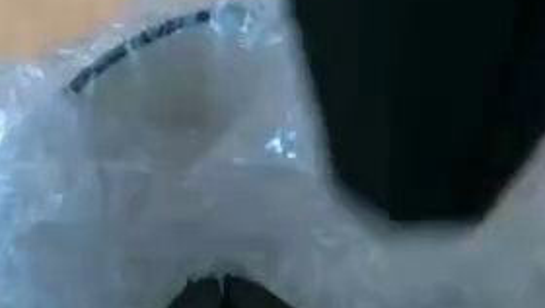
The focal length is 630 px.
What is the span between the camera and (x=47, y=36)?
0.21 metres

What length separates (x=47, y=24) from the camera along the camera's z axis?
0.21m

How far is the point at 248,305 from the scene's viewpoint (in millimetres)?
90

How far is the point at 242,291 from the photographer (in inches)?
3.79

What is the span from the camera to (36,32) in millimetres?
208

